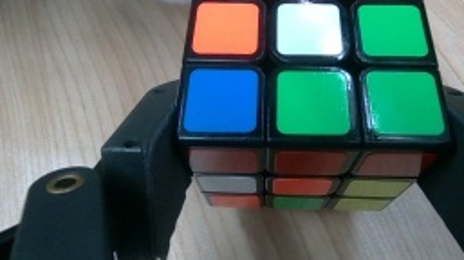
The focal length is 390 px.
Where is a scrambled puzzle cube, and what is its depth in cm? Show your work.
Position in the image: (315, 132)
Edges: (182, 75), (440, 80)
Span in pixels = √((440 - 182)² + (80 - 75)²) = 258 px
True span ≈ 4.8 cm
Depth = focal length × true span / span in pixels = 390 × 4.8 / 258 = 7.3 cm
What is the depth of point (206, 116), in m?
0.070
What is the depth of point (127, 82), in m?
0.173
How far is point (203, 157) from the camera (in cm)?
7.4
